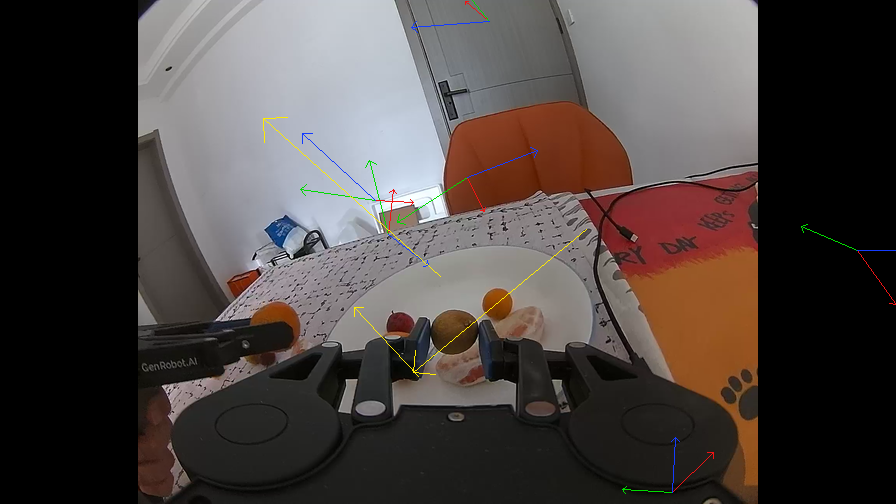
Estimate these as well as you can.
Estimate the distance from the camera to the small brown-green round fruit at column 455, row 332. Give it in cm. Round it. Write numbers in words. thirteen centimetres
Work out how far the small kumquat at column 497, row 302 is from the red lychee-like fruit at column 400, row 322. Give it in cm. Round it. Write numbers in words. eight centimetres
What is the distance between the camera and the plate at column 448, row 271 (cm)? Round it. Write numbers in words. twenty-eight centimetres
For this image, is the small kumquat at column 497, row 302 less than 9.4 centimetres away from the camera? no
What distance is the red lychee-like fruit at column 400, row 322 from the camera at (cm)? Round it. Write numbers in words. twenty-four centimetres
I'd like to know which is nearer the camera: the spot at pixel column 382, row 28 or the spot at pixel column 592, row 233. the spot at pixel column 592, row 233
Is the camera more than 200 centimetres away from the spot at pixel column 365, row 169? no
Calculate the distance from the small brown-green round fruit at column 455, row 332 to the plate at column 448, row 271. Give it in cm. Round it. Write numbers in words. fifteen centimetres
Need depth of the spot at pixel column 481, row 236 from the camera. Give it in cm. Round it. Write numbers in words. thirty-eight centimetres
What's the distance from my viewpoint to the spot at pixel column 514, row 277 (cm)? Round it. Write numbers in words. twenty-five centimetres
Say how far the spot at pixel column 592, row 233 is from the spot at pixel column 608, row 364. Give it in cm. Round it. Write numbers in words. twenty-five centimetres
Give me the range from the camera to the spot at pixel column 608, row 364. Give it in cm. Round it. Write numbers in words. seven centimetres
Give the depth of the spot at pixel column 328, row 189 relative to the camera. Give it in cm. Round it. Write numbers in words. one hundred seventy-six centimetres
